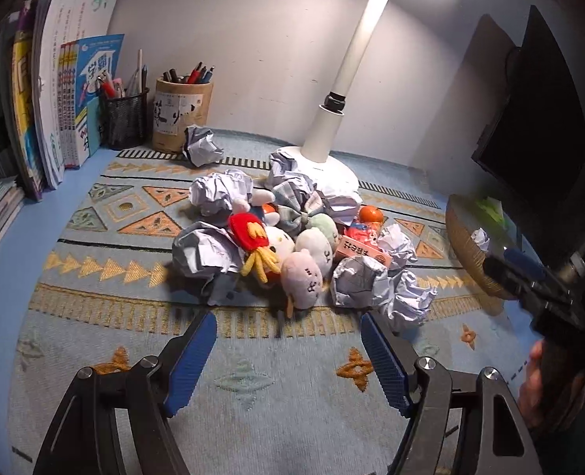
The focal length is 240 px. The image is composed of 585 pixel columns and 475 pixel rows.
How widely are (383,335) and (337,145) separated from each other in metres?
0.478

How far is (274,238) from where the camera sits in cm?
22.0

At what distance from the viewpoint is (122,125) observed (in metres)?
0.307

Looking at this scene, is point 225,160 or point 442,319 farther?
point 225,160

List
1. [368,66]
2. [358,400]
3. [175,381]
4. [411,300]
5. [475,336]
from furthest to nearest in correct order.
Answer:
[368,66] > [475,336] > [411,300] > [358,400] > [175,381]

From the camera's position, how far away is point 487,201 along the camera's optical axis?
613 millimetres

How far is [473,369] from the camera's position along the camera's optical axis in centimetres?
21.6

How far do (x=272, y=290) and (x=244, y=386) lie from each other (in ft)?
0.319

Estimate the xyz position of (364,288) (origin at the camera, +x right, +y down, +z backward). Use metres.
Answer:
(0.068, 0.047, -0.219)

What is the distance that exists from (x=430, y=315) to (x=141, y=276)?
333 millimetres

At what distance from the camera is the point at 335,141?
49.0 centimetres

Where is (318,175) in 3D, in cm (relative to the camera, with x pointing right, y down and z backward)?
(4.3, -10.4, -39.3)

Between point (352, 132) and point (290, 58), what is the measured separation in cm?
20.6

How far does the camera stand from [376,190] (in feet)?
1.529

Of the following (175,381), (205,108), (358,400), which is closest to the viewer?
(175,381)

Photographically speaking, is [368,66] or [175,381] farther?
[368,66]

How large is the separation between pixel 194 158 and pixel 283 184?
0.151 meters

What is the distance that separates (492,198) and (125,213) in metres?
0.950

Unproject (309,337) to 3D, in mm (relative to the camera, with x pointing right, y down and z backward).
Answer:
(15, 89, -204)

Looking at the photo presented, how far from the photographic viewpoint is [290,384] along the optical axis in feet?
0.547

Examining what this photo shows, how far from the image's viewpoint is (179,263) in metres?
0.187

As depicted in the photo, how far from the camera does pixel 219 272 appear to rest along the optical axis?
0.586 feet

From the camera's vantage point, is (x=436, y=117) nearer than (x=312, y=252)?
No
